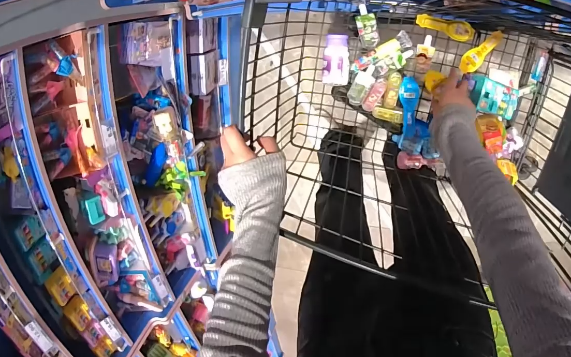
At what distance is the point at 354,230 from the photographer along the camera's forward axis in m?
1.076

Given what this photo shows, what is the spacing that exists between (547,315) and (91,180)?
91.5 centimetres

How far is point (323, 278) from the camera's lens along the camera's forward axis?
576mm

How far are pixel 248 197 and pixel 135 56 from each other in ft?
1.918

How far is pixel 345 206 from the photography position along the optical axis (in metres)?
1.120

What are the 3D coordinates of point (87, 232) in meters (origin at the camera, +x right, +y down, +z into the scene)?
(-0.588, 0.147, 0.790)

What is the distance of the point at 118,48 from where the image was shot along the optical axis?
2.273 feet

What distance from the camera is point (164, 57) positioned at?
2.623ft

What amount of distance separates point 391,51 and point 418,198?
30.6 cm

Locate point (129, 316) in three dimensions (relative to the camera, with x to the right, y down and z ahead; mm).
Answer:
(-585, 467, 965)

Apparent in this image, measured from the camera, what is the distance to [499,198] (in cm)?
33.0

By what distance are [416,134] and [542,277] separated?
1.507 feet

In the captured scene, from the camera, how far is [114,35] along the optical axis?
66.5cm

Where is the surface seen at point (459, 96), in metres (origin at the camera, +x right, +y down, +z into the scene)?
(0.307, -0.153, 0.502)

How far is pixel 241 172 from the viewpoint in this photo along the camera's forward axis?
41.6 cm

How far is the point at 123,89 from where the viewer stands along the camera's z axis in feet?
2.635
